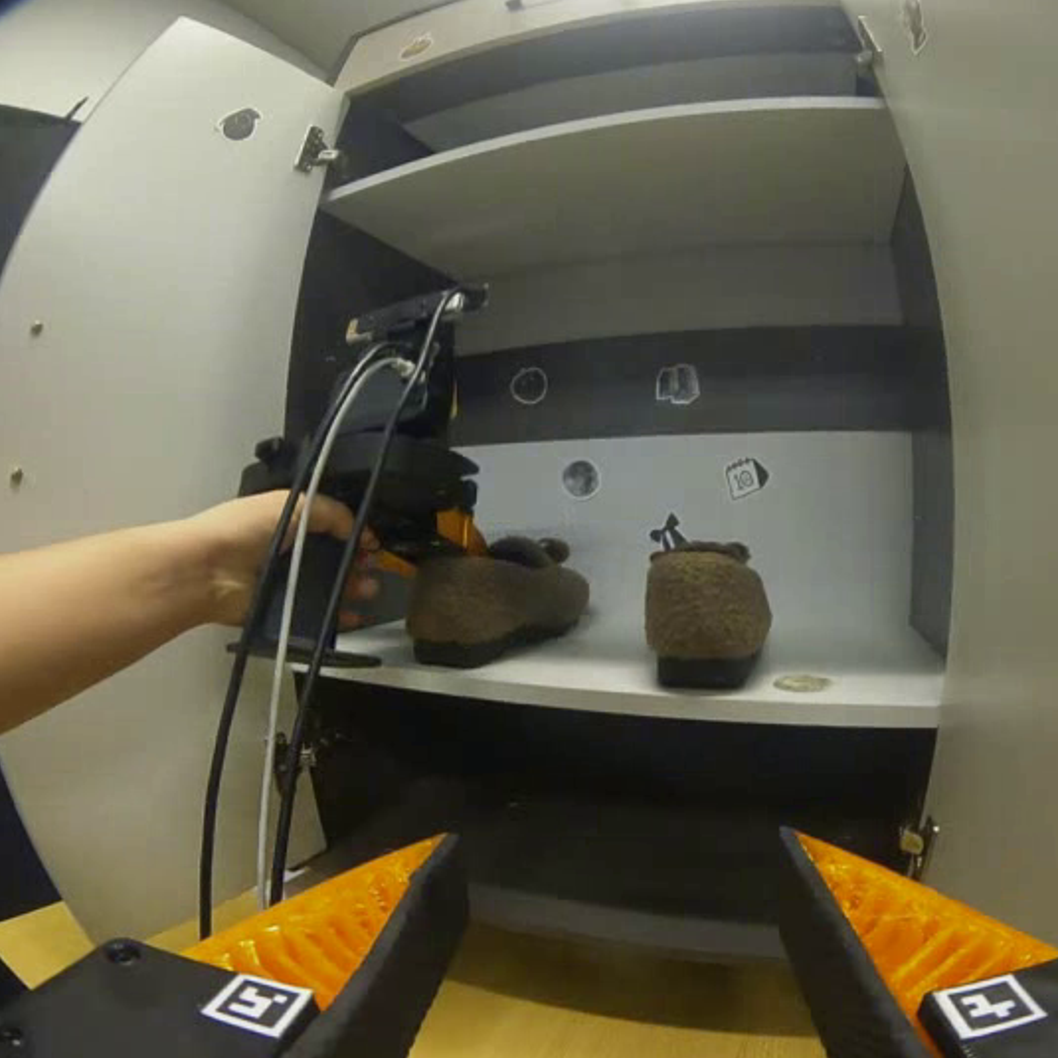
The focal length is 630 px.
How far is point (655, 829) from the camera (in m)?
0.506
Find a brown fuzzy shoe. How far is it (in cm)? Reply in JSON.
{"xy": [705, 584], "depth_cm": 35.8}
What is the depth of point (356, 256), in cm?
46.6
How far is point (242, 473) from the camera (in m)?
0.379
